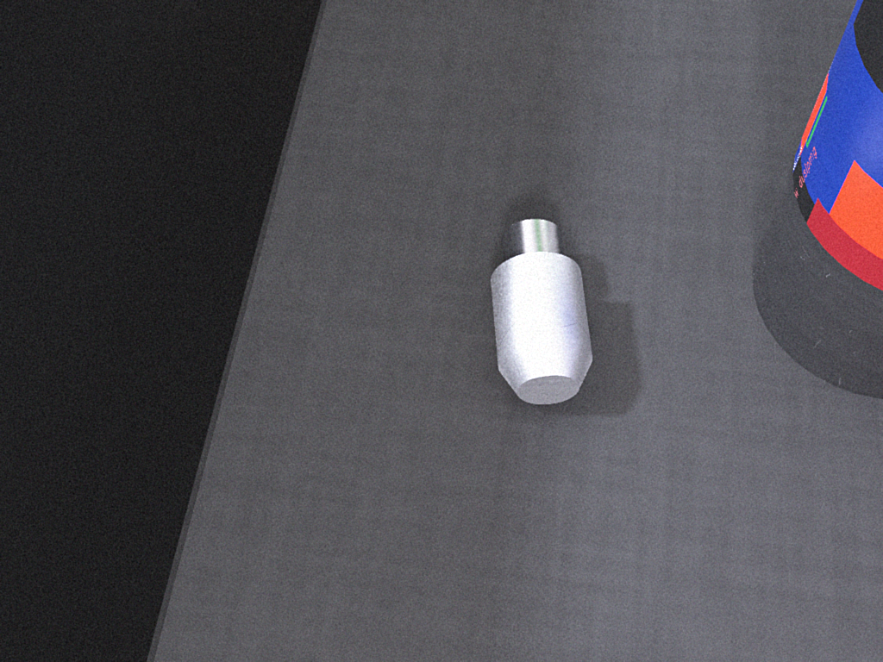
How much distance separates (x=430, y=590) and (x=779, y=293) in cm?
10.5

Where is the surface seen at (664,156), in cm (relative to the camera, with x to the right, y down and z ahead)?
(5.9, -4.6, 31.7)

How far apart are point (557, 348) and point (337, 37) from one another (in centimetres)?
12.7

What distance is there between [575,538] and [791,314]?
7.2 centimetres

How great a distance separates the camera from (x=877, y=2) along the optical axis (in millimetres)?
212

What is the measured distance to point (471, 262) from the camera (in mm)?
299

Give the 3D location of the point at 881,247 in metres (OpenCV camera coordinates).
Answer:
(0.087, -0.017, 0.239)

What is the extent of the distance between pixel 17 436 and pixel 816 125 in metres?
0.21

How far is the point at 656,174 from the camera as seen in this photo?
1.029 feet

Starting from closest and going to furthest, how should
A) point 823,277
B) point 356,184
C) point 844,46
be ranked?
point 844,46 < point 823,277 < point 356,184

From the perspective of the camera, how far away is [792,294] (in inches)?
10.72

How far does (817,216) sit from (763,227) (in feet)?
0.18

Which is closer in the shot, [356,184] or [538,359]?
[538,359]

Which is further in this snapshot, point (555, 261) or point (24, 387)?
point (24, 387)

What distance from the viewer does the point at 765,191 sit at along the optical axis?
311 millimetres

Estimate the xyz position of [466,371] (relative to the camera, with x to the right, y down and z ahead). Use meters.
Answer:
(0.006, 0.010, 0.283)

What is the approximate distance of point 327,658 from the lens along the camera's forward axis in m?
0.25

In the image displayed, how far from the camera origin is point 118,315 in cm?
37.9

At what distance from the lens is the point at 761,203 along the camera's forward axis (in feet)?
1.01

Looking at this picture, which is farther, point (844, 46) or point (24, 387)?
point (24, 387)

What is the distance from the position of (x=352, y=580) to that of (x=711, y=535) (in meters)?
0.08

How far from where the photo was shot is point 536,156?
317 mm

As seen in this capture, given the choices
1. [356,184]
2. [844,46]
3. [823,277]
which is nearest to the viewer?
[844,46]
